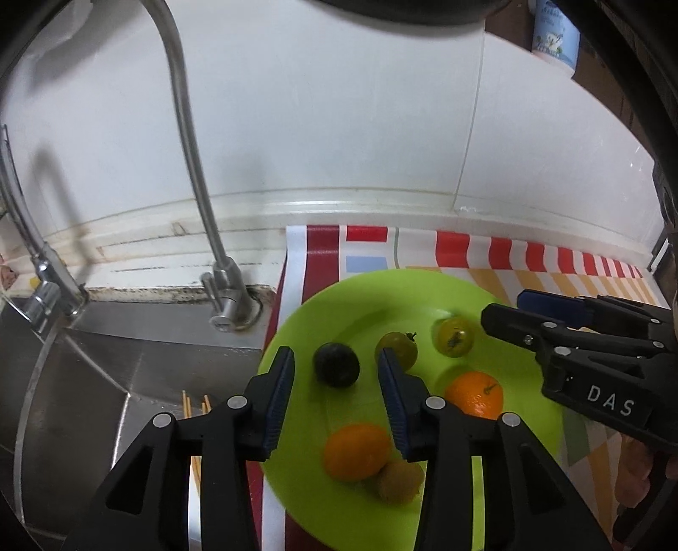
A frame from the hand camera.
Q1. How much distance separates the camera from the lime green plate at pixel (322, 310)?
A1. Around 19.1 cm.

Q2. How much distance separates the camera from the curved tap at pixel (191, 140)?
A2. Around 11.4 cm.

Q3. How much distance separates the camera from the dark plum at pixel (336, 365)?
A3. Around 15.3 cm.

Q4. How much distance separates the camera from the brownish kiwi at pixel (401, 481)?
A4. Around 10.3 cm.

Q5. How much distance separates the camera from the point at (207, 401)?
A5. Around 17.2 cm.

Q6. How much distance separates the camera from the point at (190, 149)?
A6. Around 11.7 cm.

